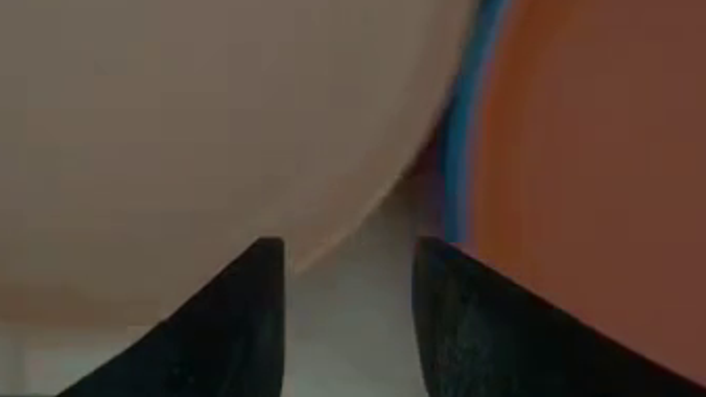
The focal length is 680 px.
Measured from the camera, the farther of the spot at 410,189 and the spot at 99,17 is the spot at 410,189.
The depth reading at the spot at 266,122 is 7.2in.
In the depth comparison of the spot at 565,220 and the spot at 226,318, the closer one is the spot at 226,318.
